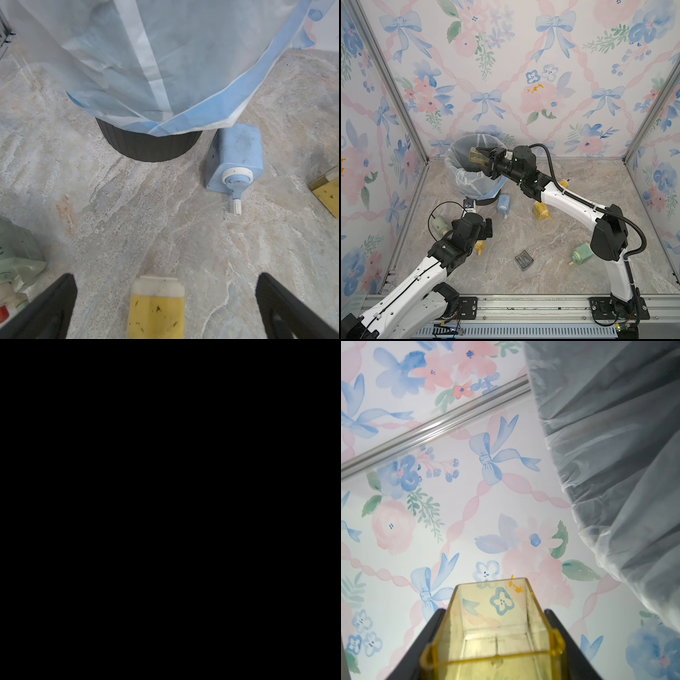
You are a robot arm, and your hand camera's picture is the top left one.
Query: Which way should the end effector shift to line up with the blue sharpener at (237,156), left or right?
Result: right
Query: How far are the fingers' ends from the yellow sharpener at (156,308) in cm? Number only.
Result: 6.8
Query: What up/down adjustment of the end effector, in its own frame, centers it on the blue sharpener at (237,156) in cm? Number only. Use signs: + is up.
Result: 0.4
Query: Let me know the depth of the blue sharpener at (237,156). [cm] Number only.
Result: 22.1
